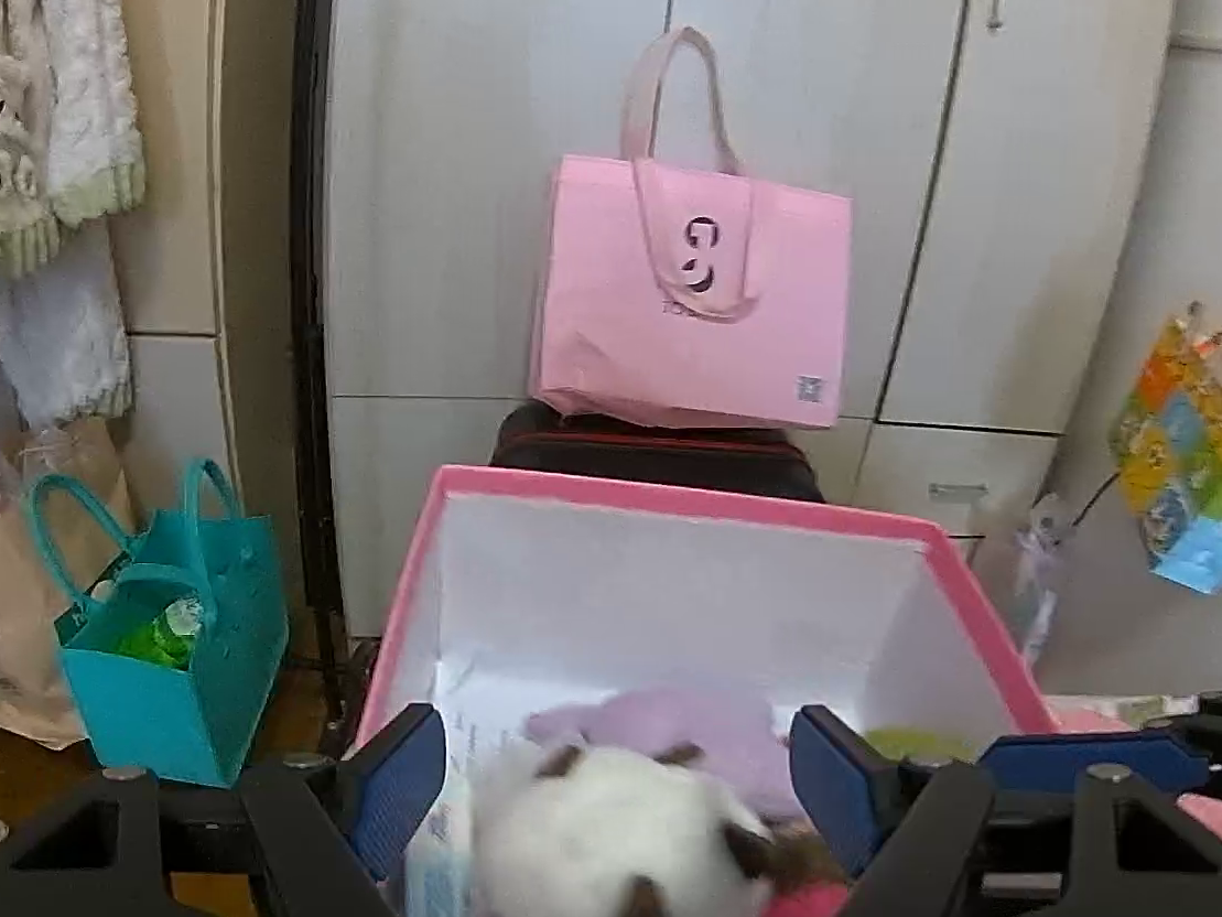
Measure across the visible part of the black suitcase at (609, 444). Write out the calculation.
Real span ≈ 34.2 cm
Edges: (499, 432), (811, 467)
Span in pixels = √((811 − 499)² + (467 − 432)²) = 314 px
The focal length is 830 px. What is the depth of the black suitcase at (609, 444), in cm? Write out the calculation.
Depth = focal length × real span / span in pixels = 830 × 34.2 / 314 = 90.4 cm
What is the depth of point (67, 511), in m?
0.806
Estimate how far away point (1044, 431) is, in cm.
110.7
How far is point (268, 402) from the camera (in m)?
1.120
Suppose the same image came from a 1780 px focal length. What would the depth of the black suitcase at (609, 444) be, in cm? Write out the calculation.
Depth = focal length × real span / span in pixels = 1780 × 34.2 / 314 = 193.9 cm
